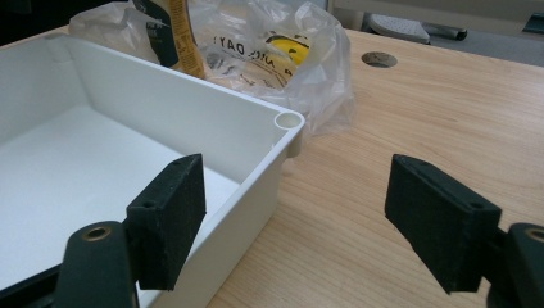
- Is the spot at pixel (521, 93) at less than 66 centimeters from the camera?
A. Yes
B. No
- A. Yes
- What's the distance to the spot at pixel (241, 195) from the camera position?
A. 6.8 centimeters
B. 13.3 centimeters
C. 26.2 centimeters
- B. 13.3 centimeters
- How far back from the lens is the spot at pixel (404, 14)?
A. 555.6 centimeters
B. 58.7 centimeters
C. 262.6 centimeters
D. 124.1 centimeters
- D. 124.1 centimeters
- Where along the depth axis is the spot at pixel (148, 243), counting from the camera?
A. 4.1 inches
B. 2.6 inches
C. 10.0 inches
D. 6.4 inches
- B. 2.6 inches
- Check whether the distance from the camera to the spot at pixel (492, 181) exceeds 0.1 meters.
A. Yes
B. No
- A. Yes
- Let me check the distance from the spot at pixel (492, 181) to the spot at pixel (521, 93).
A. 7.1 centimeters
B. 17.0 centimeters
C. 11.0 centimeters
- B. 17.0 centimeters
